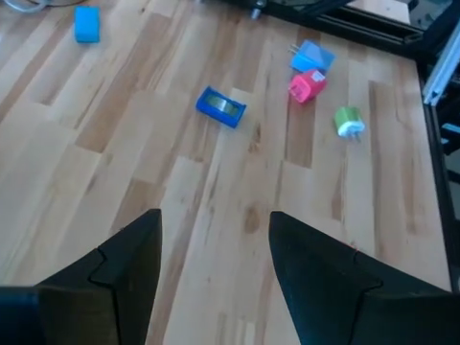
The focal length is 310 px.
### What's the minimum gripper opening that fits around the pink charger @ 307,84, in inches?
I'd put it at 2.0 in.

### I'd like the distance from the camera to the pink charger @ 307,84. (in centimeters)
The pink charger @ 307,84 sits about 45.1 cm away.

